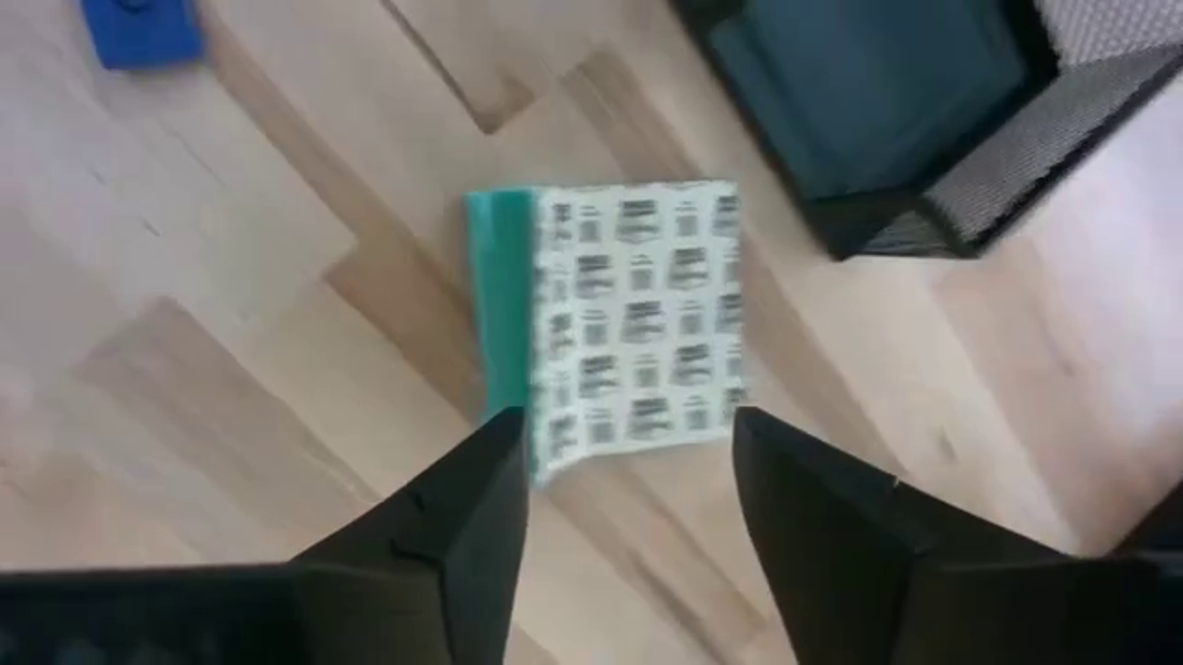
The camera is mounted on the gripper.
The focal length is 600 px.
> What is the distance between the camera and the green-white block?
Approximately 7.1 in.
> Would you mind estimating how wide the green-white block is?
Approximately 3.2 in.
